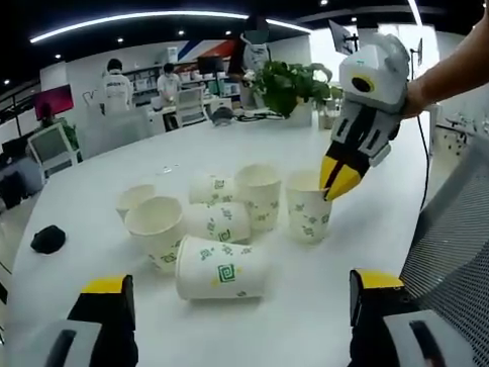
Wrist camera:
Estimate depth: the white paper cup at (259, 200). In inches, please. Number only. -> 11
For my lab report, what is the width of the white paper cup at (259, 200)? In inches, please. Number only. -> 2
how long is the thing, the white paper cup at (259, 200)
In inches, please. Number only. -> 4
